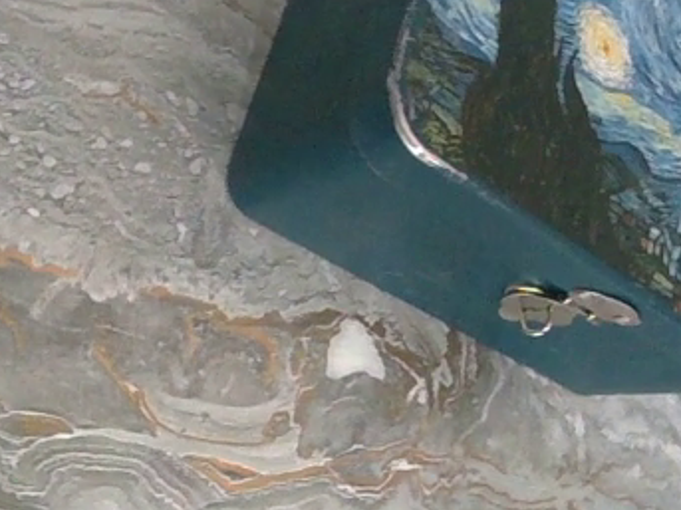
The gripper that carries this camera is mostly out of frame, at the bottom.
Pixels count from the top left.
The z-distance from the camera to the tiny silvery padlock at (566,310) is 20.5 cm.
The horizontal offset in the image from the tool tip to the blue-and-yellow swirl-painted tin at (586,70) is 7.0 cm to the right.
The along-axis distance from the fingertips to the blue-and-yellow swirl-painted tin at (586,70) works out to 12.4 cm.
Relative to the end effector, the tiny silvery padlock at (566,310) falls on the right.
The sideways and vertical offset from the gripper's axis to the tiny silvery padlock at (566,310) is 6.9 cm to the right and 4.1 cm down.
